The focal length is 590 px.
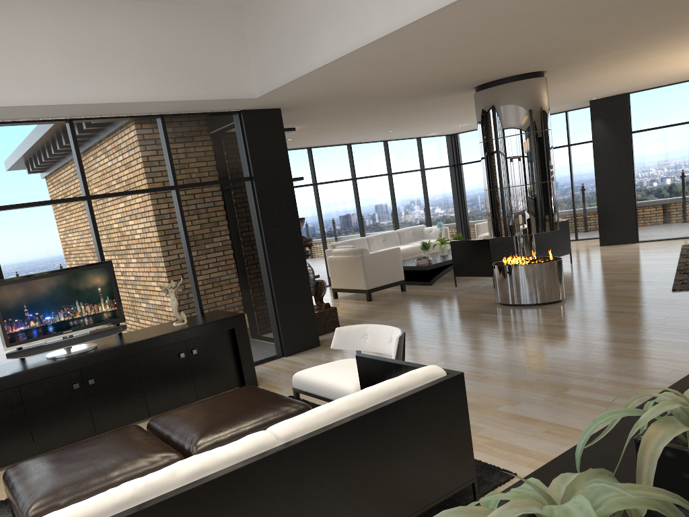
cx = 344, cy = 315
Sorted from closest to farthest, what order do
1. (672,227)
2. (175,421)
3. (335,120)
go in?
(175,421) < (335,120) < (672,227)

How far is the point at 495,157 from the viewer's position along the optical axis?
721 centimetres

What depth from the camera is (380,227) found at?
41.8ft

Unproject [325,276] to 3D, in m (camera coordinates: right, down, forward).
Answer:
(-0.37, -0.79, 11.99)

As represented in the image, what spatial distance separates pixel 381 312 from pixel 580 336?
10.7 feet

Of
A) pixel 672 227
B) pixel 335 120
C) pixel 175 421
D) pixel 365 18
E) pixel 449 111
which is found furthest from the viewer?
pixel 672 227

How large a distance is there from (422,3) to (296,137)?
5.89 m

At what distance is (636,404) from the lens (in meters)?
4.02

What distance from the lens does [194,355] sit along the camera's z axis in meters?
5.51

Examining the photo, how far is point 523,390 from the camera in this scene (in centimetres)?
460

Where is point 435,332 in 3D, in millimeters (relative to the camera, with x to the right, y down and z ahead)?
(1050, 201, 6839)

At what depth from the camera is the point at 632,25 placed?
5173 mm

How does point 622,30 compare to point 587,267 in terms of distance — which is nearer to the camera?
point 622,30

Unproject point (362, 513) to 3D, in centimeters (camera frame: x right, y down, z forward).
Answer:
(8, 85, 256)

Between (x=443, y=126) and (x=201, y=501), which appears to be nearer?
(x=201, y=501)

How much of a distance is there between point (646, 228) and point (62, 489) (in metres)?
11.1

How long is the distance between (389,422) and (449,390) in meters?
0.39

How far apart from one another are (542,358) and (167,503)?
13.3 feet

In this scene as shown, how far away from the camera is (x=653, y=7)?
463 centimetres

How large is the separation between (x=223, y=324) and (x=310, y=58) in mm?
2464

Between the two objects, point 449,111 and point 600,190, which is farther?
point 600,190

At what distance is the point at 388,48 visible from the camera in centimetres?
463

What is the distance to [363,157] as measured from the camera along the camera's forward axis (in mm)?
12363
